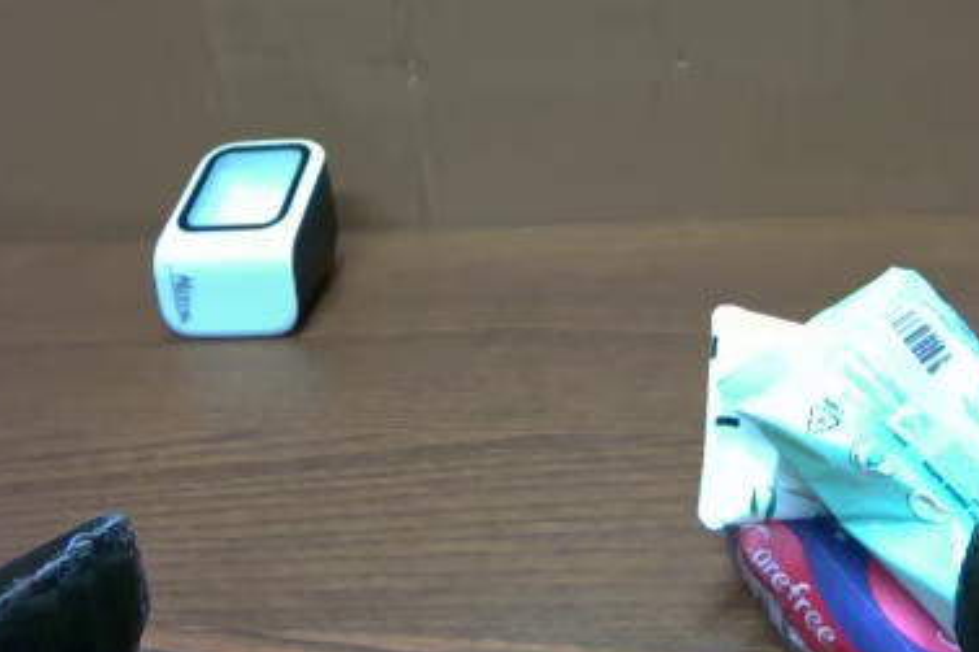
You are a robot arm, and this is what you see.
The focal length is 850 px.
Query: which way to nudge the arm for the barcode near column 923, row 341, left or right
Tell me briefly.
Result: Right, no doubt.
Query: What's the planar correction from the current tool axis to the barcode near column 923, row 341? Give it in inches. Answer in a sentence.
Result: Move 4.6 inches right and 2.4 inches down.
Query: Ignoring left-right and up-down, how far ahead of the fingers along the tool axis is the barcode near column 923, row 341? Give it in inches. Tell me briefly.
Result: Estimated 6.1 inches.
